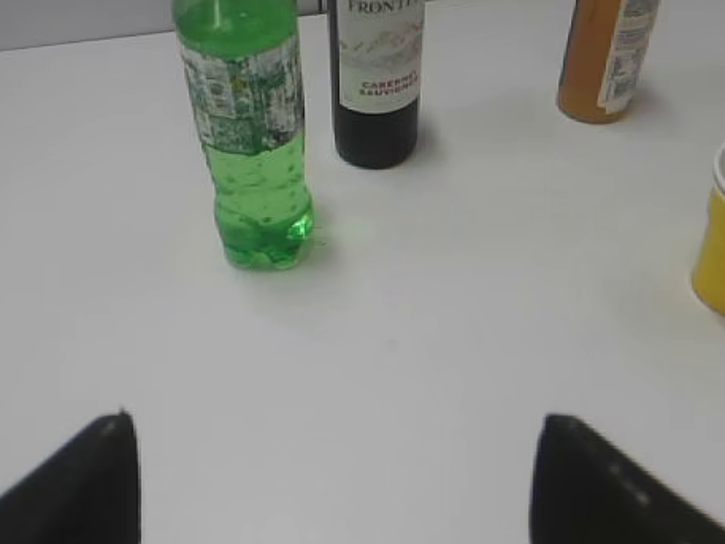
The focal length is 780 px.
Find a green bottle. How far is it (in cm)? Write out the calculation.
Location: (235, 3)
Endpoints: (188, 92), (301, 83)
Size in the image = sqrt((301 - 188)**2 + (92 - 83)**2) = 113 px
Physical size ~ 5.8 cm
Depth = focal length * physical size / size in the image = 780 * 5.8 / 113 = 40.0 cm
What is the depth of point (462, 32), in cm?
69.5
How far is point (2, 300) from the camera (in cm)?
48.8
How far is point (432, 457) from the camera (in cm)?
40.2
